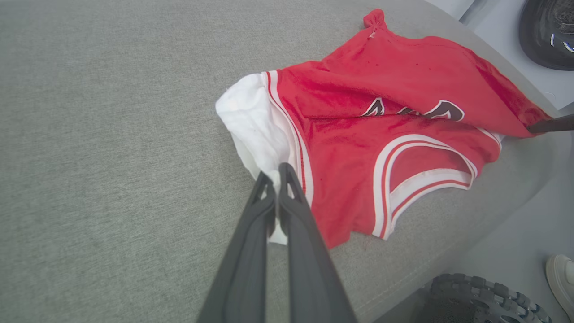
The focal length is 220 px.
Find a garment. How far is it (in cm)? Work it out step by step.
Position in the image: (387, 118)
Endpoints: (340, 47), (428, 192)
Size in the image = √((428 − 340)² + (192 − 47)²) = 170 px
Actual size ≈ 20.6 cm
Depth = focal length × actual size / size in the image = 220 × 20.6 / 170 = 26.7 cm
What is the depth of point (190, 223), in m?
0.164
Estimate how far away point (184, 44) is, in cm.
25.2
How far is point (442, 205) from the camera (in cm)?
23.5
